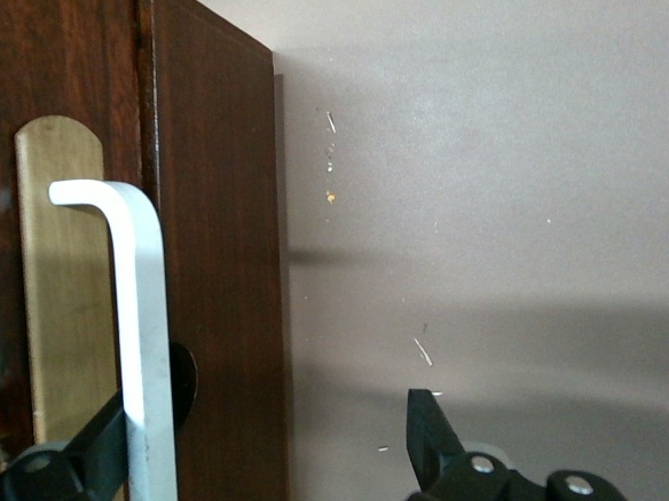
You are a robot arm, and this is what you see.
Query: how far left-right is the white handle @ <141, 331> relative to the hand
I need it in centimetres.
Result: left: 3.7
